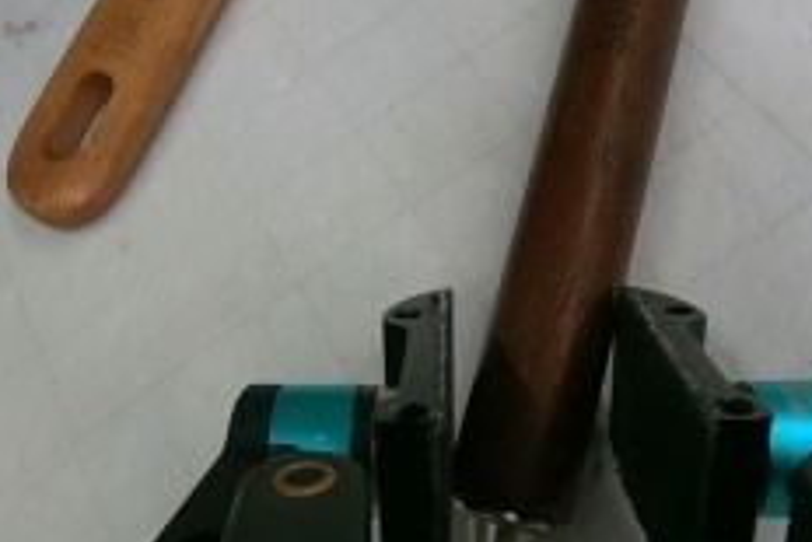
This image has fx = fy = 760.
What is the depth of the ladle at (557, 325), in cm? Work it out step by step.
Physical size ≈ 1.4 cm
Edge pixels: (496, 309), (611, 340)
Apparent size = √((611 − 496)² + (340 − 309)²) = 119 px
Depth = focal length × physical size ÷ apparent size = 760 × 1.4 ÷ 119 = 8.9 cm
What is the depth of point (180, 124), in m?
0.150
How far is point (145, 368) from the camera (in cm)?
13.3
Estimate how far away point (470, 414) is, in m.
0.091
